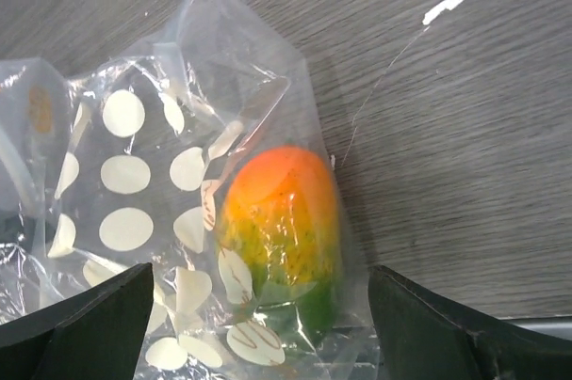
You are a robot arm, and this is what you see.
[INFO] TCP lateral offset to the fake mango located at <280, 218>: Right by 0.9 cm.
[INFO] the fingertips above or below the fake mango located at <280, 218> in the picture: Below.
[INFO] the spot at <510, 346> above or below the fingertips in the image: Below.
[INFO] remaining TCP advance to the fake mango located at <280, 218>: 2.9 cm.
